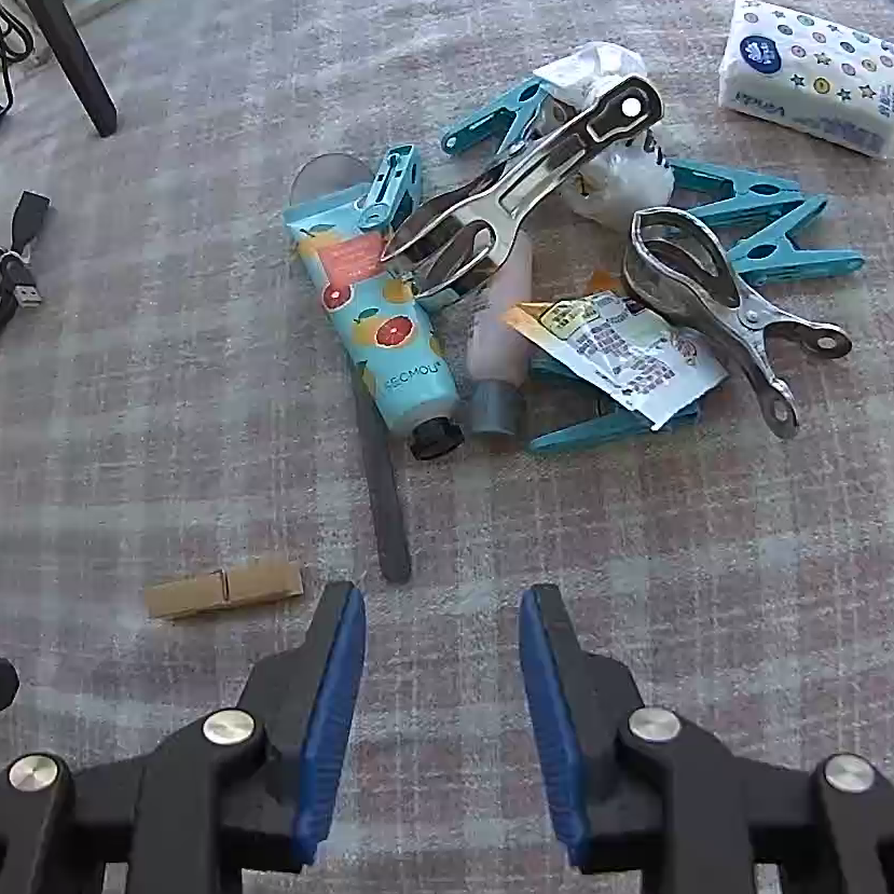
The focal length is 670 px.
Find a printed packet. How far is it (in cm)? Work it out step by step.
Position in the image: (617, 349)
Edge pixels: (556, 301), (698, 401)
Apparent span = √((698 - 556)² + (401 - 301)²) = 174 px
True span ≈ 5.1 cm
Depth = focal length · true span / apparent span = 670 · 5.1 / 174 = 19.6 cm
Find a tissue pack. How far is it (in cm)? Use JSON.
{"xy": [813, 78], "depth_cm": 19.7}
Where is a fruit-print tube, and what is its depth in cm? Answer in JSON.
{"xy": [376, 320], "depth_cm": 21.7}
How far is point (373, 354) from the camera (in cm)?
21.2
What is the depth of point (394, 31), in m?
0.280
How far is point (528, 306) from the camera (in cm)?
19.4
